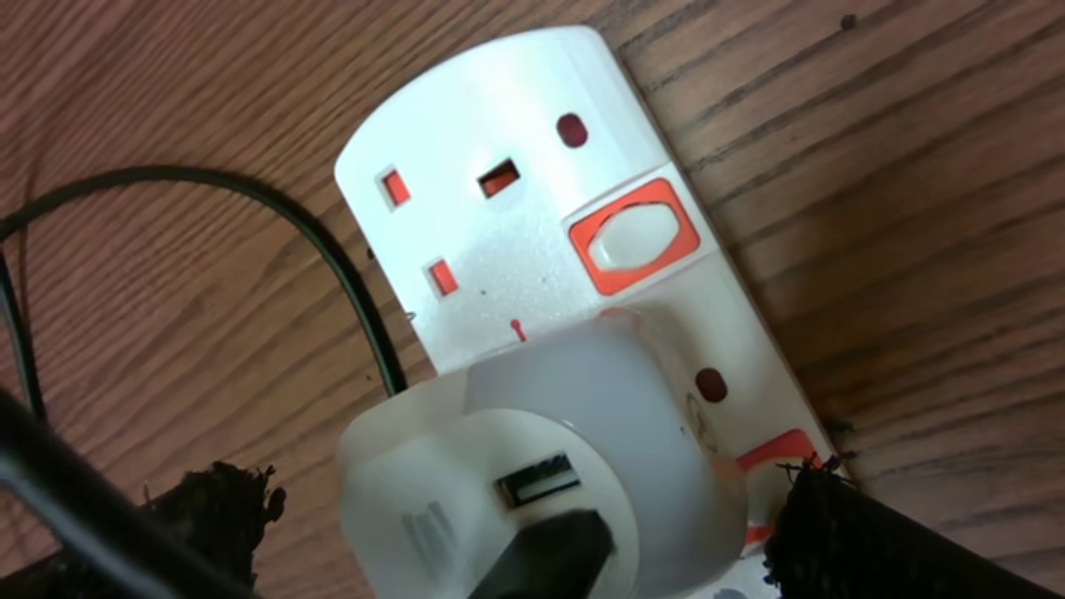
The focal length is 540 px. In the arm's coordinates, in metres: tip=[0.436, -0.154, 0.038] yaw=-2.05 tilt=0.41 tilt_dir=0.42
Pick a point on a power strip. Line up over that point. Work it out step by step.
Power strip: pixel (501, 117)
Spot straight below the gripper: (526, 495)
Offset right in the image ≈ -0.012 m
Offset up in the image ≈ 0.067 m
Image right, in the arm's axes = (cos(yaw), sin(yaw)) = (cos(-2.05), sin(-2.05)) = (-0.461, -0.887)
Image up, in the arm's axes = (-sin(yaw), cos(yaw)) = (0.887, -0.461)
Move = offset right * image right + offset up * image up = -0.012 * (-0.461, -0.887) + 0.067 * (0.887, -0.461) = (0.065, -0.020) m
Goal = tip + move = (0.436, -0.154) + (0.065, -0.020) = (0.501, -0.174) m
Distance to move = sqrt(0.065^2 + (-0.020)^2) = 0.068 m
Lined up before the move (within 0.02 m)? 0.068 >= 0.02, so no
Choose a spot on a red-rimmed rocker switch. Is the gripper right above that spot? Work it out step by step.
Red-rimmed rocker switch: pixel (631, 237)
Spot straight below the gripper: (526, 495)
Offset right in the image ≈ 0.014 m
Offset up in the image ≈ 0.044 m
Image right, in the arm's axes = (cos(yaw), sin(yaw)) = (cos(-2.05), sin(-2.05)) = (-0.461, -0.887)
Image up, in the arm's axes = (-sin(yaw), cos(yaw)) = (0.887, -0.461)
Move = offset right * image right + offset up * image up = 0.014 * (-0.461, -0.887) + 0.044 * (0.887, -0.461) = (0.033, -0.033) m
Goal = tip + move = (0.436, -0.154) + (0.033, -0.033) = (0.469, -0.187) m
Distance to move = sqrt(0.033^2 + (-0.033)^2) = 0.047 m
Lined up (within 0.02 m)? 0.047 >= 0.02, so no
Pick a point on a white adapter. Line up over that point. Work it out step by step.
White adapter: pixel (549, 418)
Spot straight below the gripper: (526, 495)
Offset right in the image ≈ 0.009 m
Offset up in the image ≈ 0.022 m
Image right, in the arm's axes = (cos(yaw), sin(yaw)) = (cos(-2.05), sin(-2.05)) = (-0.461, -0.887)
Image up, in the arm's axes = (-sin(yaw), cos(yaw)) = (0.887, -0.461)
Move = offset right * image right + offset up * image up = 0.009 * (-0.461, -0.887) + 0.022 * (0.887, -0.461) = (0.015, -0.018) m
Goal = tip + move = (0.436, -0.154) + (0.015, -0.018) = (0.451, -0.172) m
Distance to move = sqrt(0.015^2 + (-0.018)^2) = 0.023 m
Lined up before the move (within 0.02 m)? 0.023 >= 0.02, so no
